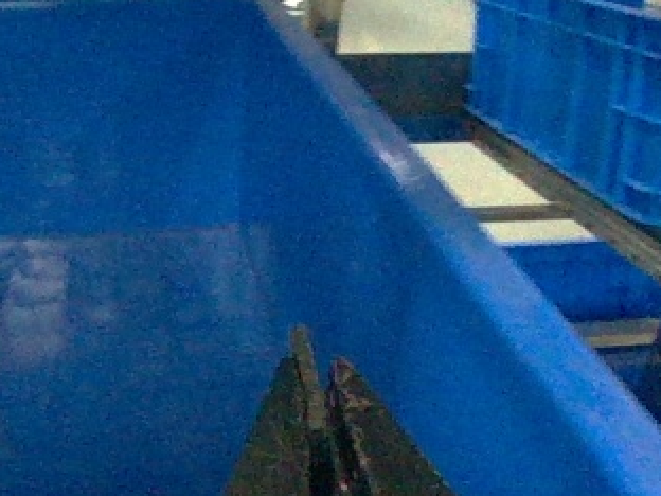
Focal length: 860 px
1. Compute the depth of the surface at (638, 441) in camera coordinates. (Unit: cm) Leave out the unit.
18.3
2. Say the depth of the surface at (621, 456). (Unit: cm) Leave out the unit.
17.8
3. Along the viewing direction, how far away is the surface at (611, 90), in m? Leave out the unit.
0.717
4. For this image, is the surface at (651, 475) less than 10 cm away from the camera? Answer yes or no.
no
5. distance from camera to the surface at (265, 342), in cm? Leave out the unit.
50.0
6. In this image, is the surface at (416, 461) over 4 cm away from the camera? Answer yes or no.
yes
